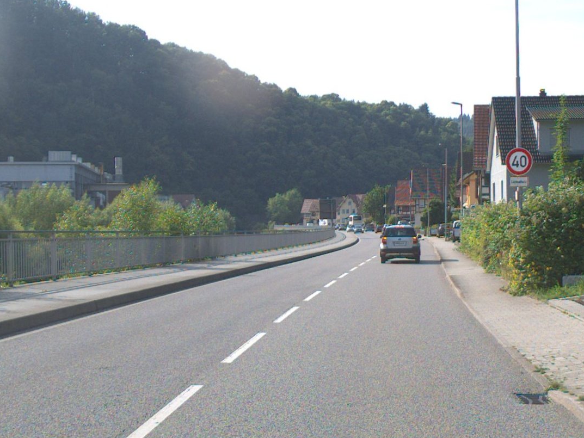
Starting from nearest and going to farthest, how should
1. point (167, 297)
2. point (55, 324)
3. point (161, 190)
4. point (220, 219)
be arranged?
point (55, 324) < point (167, 297) < point (161, 190) < point (220, 219)

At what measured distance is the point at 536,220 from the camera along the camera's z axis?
18.7m

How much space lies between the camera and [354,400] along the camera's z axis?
25.9 ft

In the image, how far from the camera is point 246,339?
12312 millimetres

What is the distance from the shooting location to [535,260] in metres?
18.7

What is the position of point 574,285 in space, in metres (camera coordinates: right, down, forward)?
(5.76, 1.30, 17.49)

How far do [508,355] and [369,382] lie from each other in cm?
259

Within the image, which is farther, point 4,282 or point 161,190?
point 161,190

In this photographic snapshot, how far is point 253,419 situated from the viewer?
710 cm

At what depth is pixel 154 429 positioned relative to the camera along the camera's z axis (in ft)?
22.3

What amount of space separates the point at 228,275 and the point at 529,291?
12.2 metres

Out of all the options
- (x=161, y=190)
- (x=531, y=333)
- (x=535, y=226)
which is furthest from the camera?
(x=161, y=190)

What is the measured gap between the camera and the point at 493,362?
401 inches

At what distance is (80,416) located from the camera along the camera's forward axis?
735 centimetres

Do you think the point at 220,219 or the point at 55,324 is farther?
the point at 220,219

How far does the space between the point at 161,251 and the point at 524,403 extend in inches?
992

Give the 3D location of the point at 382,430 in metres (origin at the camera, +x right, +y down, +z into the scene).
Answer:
(0.70, 1.56, 6.76)

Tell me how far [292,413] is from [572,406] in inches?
96.0

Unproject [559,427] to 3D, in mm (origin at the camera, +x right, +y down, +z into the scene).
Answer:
(2095, 1566, 6723)

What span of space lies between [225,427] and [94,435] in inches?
37.7

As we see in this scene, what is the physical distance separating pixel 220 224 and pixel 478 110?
42428 mm

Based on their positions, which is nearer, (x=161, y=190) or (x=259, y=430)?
(x=259, y=430)

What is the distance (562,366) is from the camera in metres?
9.42
